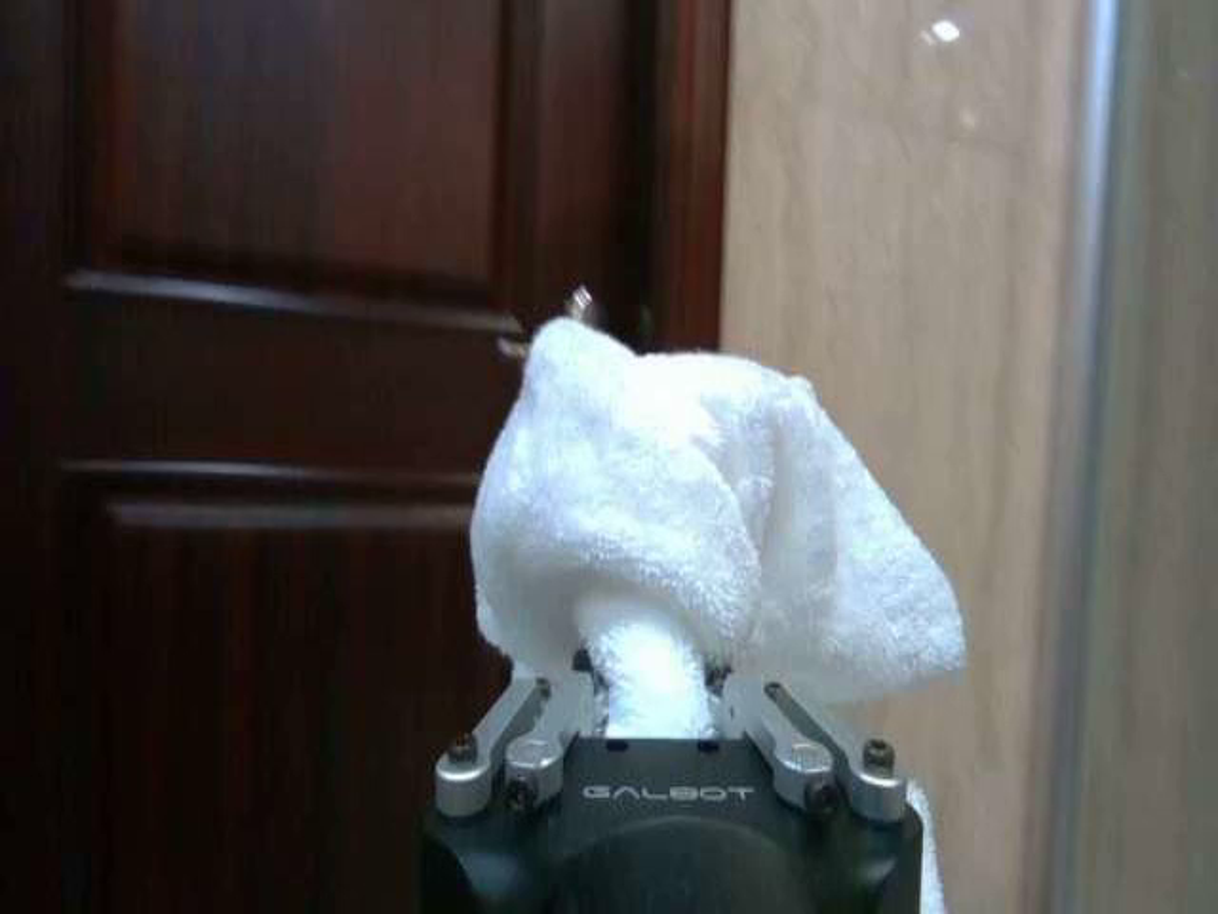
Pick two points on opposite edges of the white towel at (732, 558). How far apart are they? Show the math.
Actual size ~ 17.6 cm
Edges: (478, 500), (955, 609)
Apparent size = sqrt((955 - 478)**2 + (609 - 500)**2) = 489 px
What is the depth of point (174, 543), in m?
0.653
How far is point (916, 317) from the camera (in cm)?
77.4
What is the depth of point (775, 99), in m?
0.709
